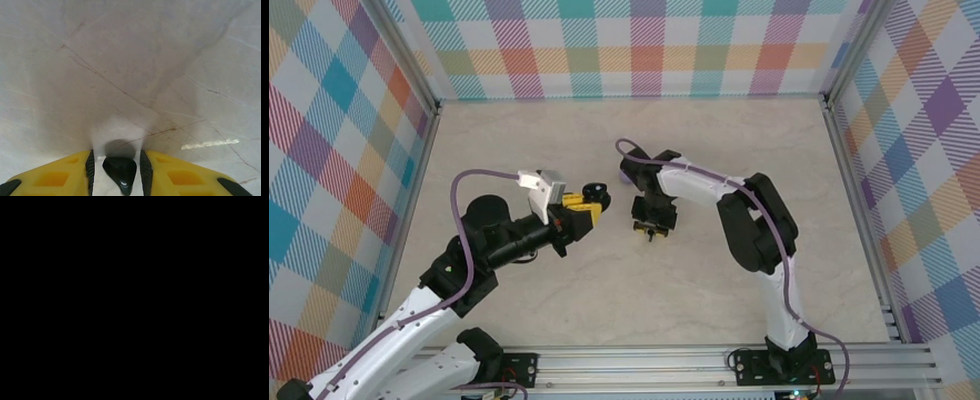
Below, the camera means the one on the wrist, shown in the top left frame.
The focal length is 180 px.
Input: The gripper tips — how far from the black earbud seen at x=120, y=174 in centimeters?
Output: 0.8 cm.
